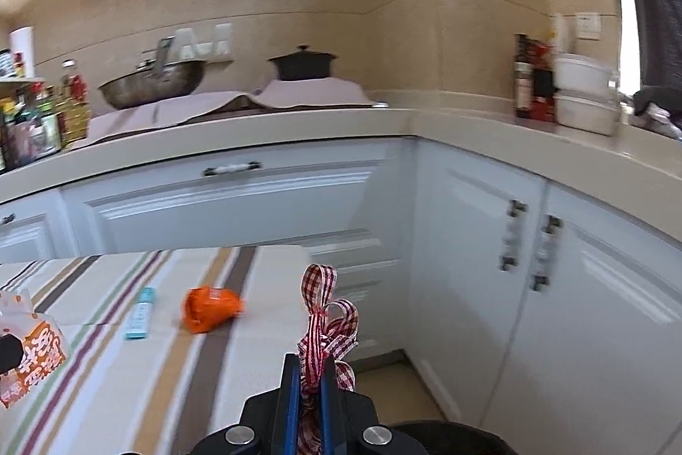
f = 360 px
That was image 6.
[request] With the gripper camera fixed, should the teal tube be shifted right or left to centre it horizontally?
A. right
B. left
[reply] A
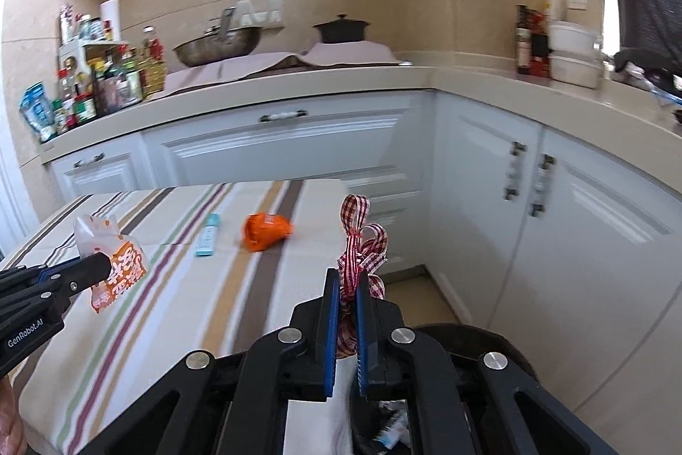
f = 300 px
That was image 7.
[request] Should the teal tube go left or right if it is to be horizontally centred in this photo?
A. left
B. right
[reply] B
